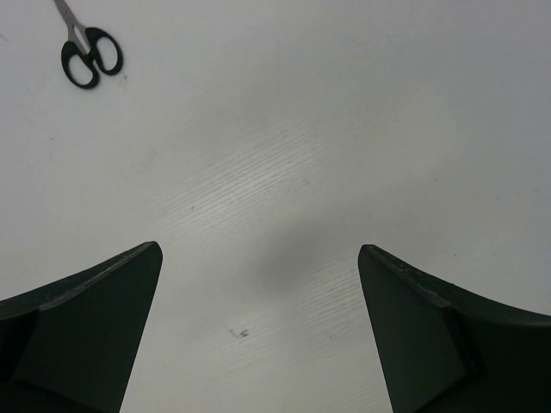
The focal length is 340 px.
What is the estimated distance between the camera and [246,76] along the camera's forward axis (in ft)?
1.051

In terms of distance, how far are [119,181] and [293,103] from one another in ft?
0.605

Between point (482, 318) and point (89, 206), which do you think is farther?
point (89, 206)

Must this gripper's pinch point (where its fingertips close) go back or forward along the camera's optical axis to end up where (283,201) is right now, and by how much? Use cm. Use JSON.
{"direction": "forward", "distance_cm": 17.0}

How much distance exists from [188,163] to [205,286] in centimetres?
12.0

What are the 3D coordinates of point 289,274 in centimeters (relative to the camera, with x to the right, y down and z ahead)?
(1.7, 5.9, 31.9)

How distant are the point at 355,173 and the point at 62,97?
0.296 metres

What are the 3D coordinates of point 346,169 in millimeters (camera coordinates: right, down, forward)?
(70, -39, 316)

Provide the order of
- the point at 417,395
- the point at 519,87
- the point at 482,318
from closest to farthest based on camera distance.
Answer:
the point at 482,318 → the point at 417,395 → the point at 519,87

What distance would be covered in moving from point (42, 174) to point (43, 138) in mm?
35

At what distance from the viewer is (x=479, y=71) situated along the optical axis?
0.309 m

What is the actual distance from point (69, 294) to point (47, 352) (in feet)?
0.050

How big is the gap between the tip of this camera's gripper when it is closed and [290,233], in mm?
171

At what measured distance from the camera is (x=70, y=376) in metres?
0.084

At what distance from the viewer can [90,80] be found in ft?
1.054

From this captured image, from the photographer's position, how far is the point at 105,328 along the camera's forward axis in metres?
0.101

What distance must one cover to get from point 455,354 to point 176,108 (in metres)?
0.313

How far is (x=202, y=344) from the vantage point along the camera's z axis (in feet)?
1.062

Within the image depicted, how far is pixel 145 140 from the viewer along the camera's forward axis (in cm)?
32.6

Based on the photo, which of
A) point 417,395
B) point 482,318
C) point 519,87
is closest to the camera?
point 482,318

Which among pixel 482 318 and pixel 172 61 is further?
pixel 172 61

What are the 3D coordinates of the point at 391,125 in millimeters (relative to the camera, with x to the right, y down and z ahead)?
(111, -81, 314)

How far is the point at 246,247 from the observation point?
0.321 metres

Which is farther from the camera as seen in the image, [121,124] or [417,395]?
[121,124]

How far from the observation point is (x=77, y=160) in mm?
329

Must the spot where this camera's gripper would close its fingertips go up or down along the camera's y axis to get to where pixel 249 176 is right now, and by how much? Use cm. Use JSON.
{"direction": "up", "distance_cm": 5.0}

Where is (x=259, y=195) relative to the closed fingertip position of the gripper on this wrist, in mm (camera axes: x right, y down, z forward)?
(-7, -32, 171)
